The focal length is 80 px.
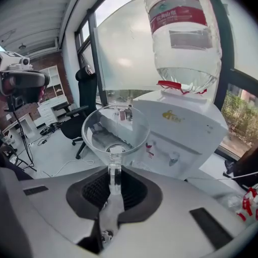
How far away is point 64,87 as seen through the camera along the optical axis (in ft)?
6.594

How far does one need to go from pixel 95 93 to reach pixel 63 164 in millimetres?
1136

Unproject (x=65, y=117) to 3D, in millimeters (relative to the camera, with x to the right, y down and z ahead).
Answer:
(-2250, -404, 2157)

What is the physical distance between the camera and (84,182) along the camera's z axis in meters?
0.050

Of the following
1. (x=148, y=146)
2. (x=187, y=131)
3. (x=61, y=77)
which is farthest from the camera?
(x=61, y=77)

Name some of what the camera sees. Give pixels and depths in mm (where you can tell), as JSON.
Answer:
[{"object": "taps", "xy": [172, 160], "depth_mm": 251}, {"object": "cup", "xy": [115, 132]}]

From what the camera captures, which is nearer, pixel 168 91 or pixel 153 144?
pixel 168 91

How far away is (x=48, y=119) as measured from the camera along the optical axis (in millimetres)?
1700

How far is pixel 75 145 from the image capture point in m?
1.158

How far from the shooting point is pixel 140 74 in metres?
0.819

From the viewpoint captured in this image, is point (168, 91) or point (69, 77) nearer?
point (168, 91)

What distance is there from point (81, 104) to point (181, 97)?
1.244 m

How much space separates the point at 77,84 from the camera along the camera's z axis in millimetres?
1685

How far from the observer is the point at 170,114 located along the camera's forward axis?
0.201 meters

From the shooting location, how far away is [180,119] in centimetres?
18.8

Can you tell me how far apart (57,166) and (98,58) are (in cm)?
198.8

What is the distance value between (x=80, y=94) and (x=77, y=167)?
110.1cm

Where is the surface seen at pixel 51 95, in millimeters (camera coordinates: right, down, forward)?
(-2664, -1184, 1715)
